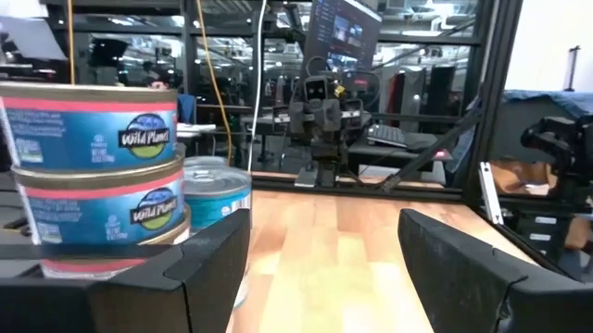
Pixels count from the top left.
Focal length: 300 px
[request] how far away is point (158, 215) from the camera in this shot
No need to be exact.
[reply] I'd say 17 centimetres.
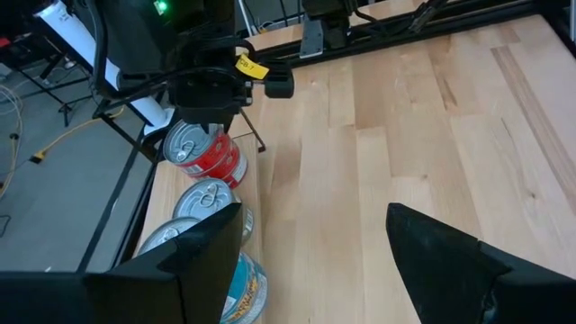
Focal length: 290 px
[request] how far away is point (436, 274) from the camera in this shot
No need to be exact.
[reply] I'd say 8 centimetres.
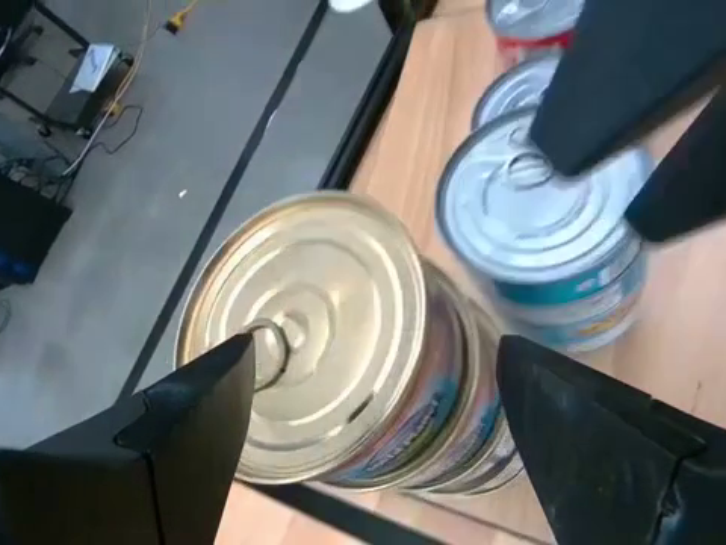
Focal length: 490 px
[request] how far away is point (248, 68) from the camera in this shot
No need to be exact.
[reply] I'd say 215 centimetres.
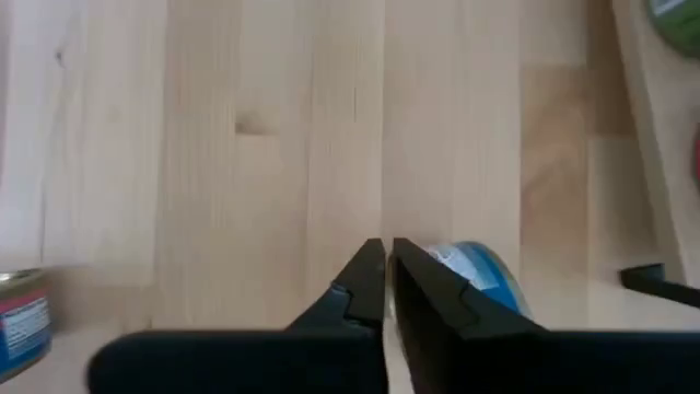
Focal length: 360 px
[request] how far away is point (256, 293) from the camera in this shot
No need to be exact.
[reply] I'd say 22 centimetres.
